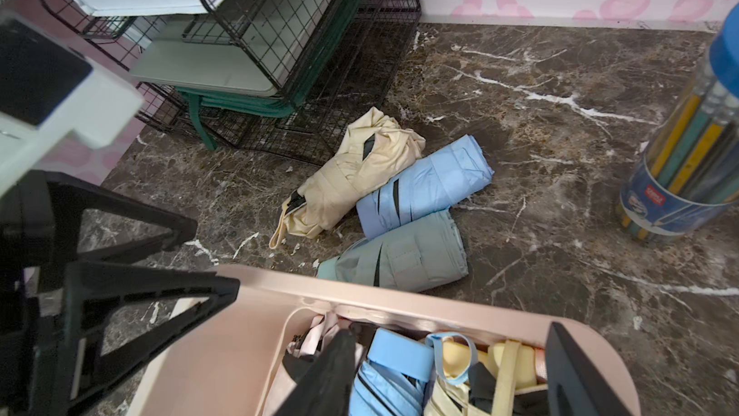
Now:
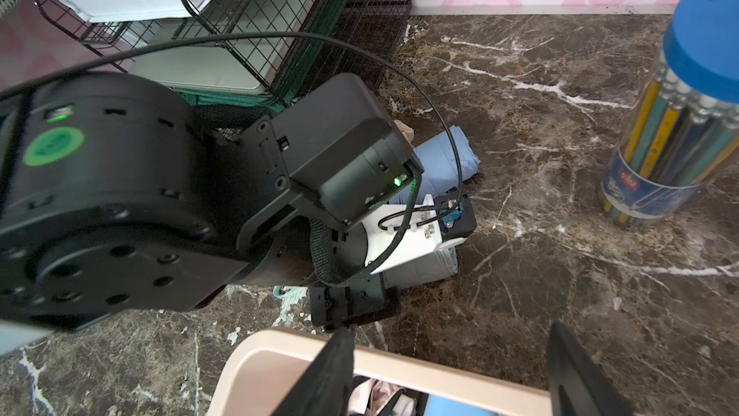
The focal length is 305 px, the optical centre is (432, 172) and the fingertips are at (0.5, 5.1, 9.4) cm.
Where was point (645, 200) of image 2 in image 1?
[670, 217]
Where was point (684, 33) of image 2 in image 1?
out of view
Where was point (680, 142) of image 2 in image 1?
[720, 158]
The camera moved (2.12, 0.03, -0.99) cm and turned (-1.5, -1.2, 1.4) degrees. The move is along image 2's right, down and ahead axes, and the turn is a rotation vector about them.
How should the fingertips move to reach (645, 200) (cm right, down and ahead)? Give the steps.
Match in image 1: (670, 217)
Lens distortion: small
With the camera's turn undone = (670, 217) rotated by (1.5, 1.2, -1.4) degrees = (681, 204)
Parallax in x = 681 - 645 = 36 px
Pixels from centre = 681 - 432 = 249 px
Depth = (focal length · move right - pixels from centre · move ahead) / parallax = (305 · 2.12 - 249 · (-0.99)) / 36 = (646.6 - (-246.51)) / 36 = 893.11 / 36 = 24.8 cm
Right of the camera ≈ 17.3 cm
Down from the camera ≈ 2.1 cm
Offset = (right, down, depth) - fingertips = (17.3, 2.1, 24.8) - (0.5, 5.1, 9.4) = (16.8, -3.0, 15.4) cm
Between the fingers? no
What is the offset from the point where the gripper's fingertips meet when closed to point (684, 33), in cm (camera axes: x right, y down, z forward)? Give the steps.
Match in image 1: out of view, so can't triangulate
Depth by eye ≈ 14.4 cm
Right of the camera ≈ 11.9 cm
Down from the camera ≈ -6.1 cm
Offset = (right, down, depth) - fingertips = (11.9, -6.1, 14.4) - (0.5, 5.1, 9.4) = (11.4, -11.2, 5.0) cm
Between the fingers? no
